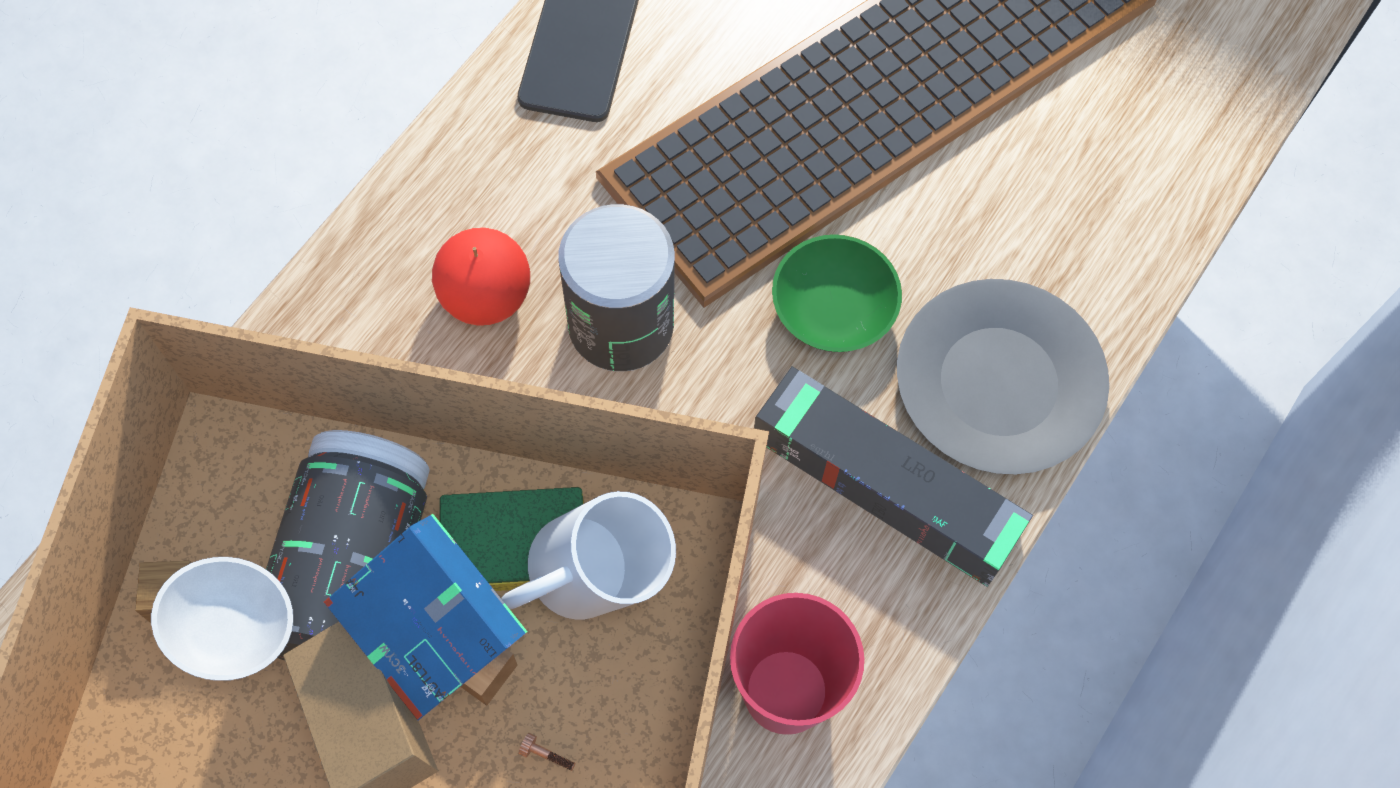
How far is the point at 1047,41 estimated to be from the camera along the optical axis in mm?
1178

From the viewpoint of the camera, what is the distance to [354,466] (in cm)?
96.6

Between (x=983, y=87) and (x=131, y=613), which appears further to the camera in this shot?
(x=983, y=87)

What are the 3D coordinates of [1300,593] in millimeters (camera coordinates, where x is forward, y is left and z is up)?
(1255, -479, -159)

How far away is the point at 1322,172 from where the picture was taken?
6.942 feet

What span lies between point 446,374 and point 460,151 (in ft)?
0.85

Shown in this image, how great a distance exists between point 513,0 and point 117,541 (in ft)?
4.48

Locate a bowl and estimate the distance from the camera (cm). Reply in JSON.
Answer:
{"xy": [222, 618], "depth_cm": 92.8}

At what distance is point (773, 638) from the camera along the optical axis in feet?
3.23

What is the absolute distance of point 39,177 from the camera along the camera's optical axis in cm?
207.8

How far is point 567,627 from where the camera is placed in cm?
101.5

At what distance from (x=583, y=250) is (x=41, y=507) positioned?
1.18 m

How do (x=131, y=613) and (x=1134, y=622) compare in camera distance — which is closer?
(x=131, y=613)

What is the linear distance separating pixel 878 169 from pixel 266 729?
0.57 m

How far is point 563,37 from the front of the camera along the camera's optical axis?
118.2cm

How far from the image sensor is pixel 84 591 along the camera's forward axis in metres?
0.96

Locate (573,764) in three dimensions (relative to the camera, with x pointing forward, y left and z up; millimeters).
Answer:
(972, 78, -229)

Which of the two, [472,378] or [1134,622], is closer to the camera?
[472,378]
